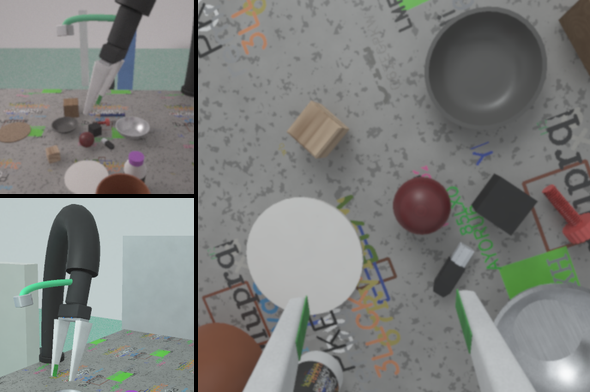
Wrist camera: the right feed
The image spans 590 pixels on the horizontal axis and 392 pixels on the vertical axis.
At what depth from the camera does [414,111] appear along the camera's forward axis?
0.936 ft

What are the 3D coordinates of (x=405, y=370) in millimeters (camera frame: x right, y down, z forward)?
(9, 148, 317)

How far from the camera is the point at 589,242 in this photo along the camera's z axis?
28.6cm

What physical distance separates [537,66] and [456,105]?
0.195ft

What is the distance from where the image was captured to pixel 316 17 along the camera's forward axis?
0.927 feet

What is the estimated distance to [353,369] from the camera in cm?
32.1

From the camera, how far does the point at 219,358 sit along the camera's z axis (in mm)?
286

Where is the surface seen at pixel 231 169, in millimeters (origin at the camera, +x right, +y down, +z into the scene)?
(-138, -23, 307)

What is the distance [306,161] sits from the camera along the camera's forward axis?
30.0 cm

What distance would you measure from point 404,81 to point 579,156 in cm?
14.2

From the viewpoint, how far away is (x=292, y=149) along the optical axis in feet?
0.98

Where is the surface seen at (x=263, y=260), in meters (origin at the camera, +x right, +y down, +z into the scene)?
(-0.112, 0.055, 0.311)

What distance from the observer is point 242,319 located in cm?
32.6

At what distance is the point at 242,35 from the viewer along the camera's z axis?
0.29m
